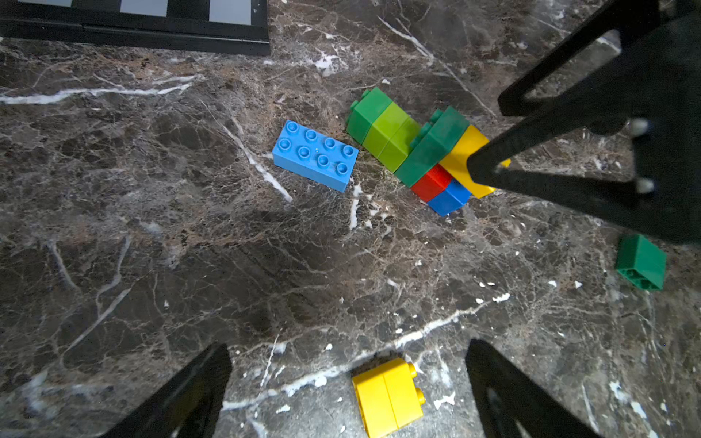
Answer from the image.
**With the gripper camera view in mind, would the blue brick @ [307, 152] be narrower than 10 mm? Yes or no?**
No

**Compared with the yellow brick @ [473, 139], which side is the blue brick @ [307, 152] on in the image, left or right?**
left

